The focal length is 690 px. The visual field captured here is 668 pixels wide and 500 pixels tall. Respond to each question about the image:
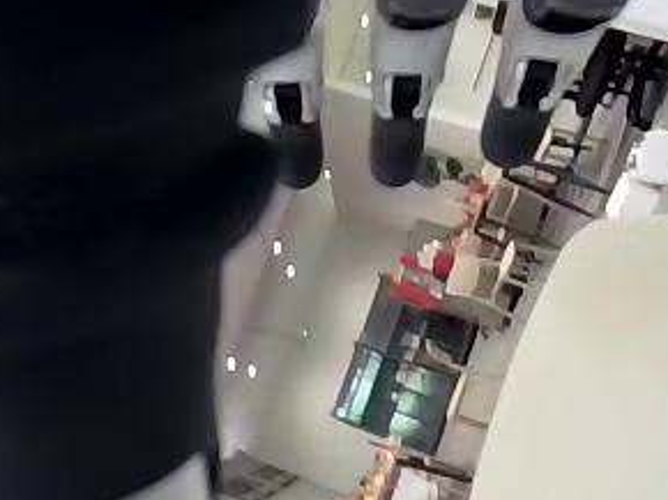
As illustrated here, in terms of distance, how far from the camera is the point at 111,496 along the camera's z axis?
62 mm

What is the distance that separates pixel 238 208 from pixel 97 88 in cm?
1.7

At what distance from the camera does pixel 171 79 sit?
0.05 metres

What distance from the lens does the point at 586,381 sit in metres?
0.57

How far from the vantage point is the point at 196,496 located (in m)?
0.07

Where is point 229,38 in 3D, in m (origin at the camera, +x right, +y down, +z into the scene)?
(-0.009, -0.017, 0.057)

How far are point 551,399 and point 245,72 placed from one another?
1.843 ft

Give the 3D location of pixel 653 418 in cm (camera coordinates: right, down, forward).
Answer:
(24.8, 13.1, 54.4)

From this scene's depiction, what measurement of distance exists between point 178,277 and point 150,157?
0.01 metres

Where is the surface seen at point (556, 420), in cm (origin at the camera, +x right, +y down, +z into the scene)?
(18.0, 13.8, 56.6)

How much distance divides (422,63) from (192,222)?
95mm

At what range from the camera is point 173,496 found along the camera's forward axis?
66 mm

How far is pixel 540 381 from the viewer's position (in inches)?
22.87

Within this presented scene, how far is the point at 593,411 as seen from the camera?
559mm

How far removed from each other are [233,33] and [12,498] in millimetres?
43

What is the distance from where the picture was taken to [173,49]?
53 mm

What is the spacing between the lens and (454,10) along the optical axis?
131 mm
